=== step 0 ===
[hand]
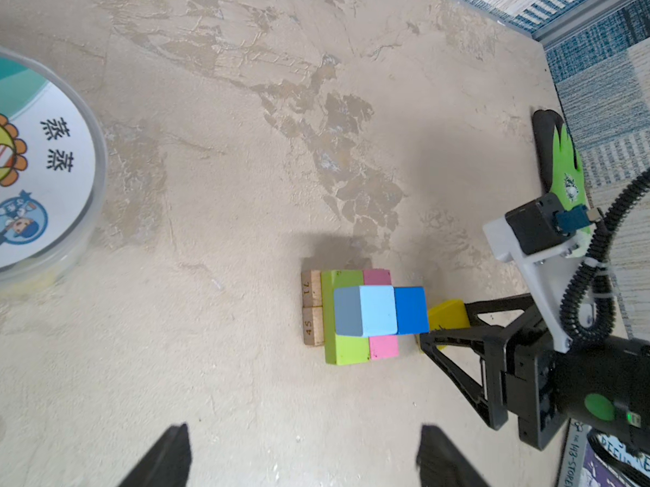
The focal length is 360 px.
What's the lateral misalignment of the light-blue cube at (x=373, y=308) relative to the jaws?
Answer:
right 4.6 centimetres
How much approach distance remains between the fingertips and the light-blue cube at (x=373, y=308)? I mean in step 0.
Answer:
12.1 centimetres
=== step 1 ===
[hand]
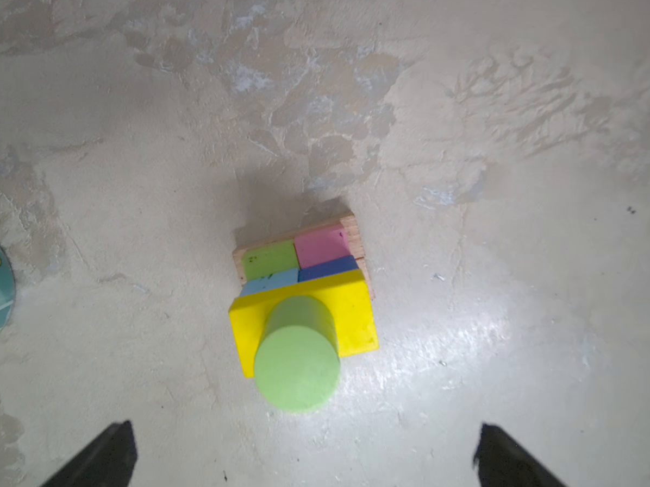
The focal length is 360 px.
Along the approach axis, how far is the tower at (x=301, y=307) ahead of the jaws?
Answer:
5.2 centimetres
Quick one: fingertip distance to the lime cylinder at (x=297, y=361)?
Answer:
3.6 centimetres
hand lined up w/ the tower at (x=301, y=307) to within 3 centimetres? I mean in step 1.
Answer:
yes
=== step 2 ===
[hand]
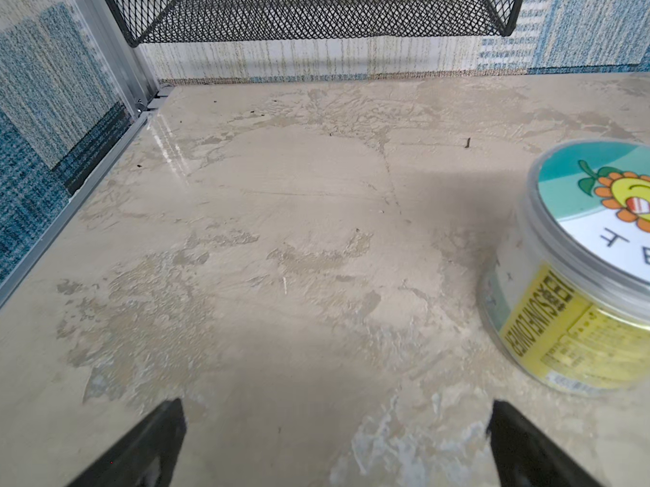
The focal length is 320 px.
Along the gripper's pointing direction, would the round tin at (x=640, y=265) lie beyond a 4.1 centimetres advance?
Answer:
no
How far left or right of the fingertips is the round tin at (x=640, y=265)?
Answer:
right 10.2 centimetres
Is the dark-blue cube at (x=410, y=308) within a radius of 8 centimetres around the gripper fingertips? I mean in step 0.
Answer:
no
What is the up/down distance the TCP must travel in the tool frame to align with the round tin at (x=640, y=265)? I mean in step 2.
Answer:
up 2.3 centimetres
